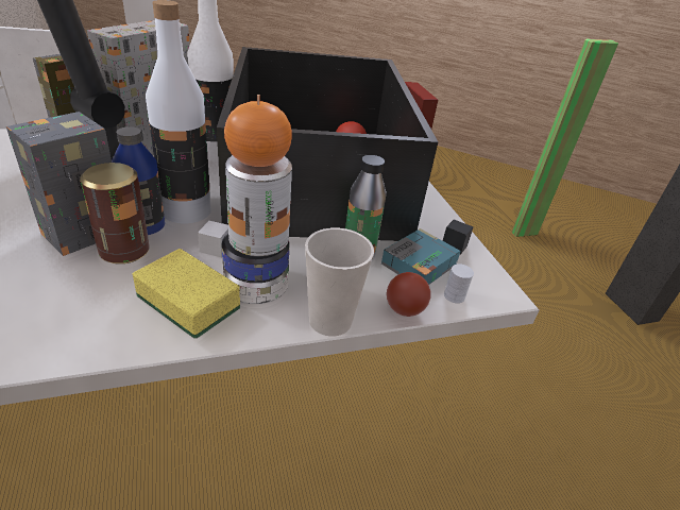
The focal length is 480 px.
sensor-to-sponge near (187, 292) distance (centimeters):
56.8
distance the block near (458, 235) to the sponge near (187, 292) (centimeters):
40.5
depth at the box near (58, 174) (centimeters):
59.9
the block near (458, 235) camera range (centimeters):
73.8
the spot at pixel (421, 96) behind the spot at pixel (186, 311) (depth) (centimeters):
188.8
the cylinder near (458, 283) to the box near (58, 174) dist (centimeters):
52.6
